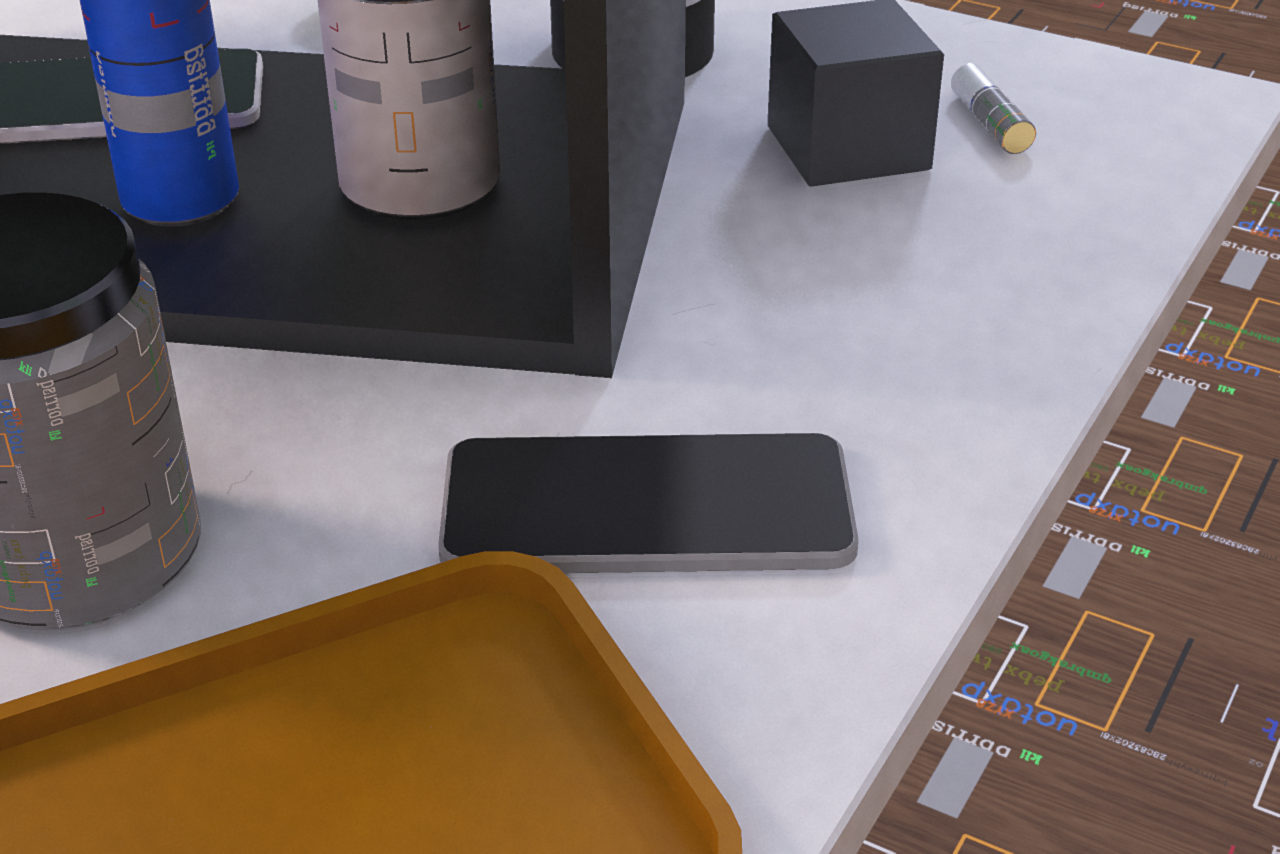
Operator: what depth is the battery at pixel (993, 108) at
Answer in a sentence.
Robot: Its depth is about 89.9 centimetres.
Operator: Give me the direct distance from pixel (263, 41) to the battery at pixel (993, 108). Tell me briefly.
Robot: About 39.7 centimetres.
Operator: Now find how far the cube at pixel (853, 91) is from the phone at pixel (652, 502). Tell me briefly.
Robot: 26.9 centimetres
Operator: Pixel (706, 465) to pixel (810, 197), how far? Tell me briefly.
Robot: Close to 22.1 centimetres.
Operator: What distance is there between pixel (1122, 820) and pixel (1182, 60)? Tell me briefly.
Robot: approx 167.0 centimetres
